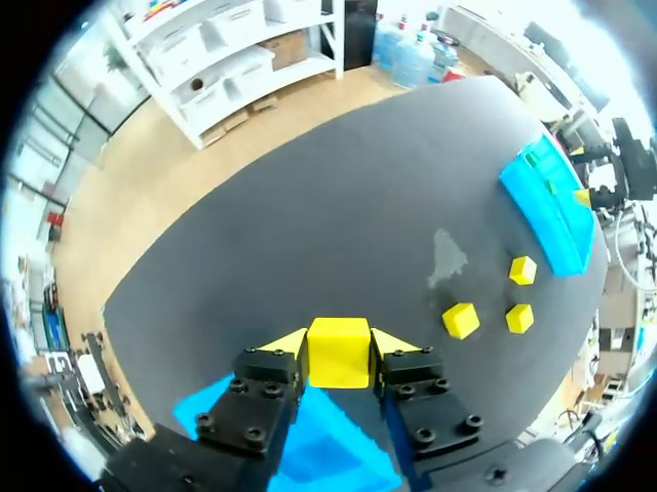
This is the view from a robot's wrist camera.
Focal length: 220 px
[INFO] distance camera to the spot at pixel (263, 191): 10.3 inches.
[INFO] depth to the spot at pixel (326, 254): 9.7 inches.
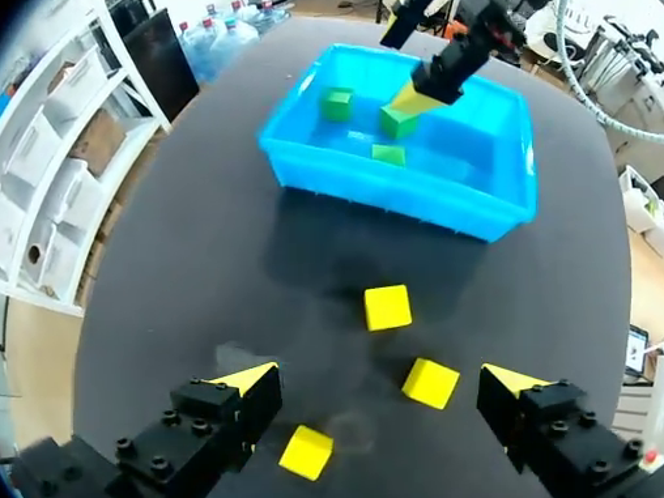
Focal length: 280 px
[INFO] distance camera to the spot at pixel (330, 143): 11.0 inches.
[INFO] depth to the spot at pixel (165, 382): 8.4 inches.
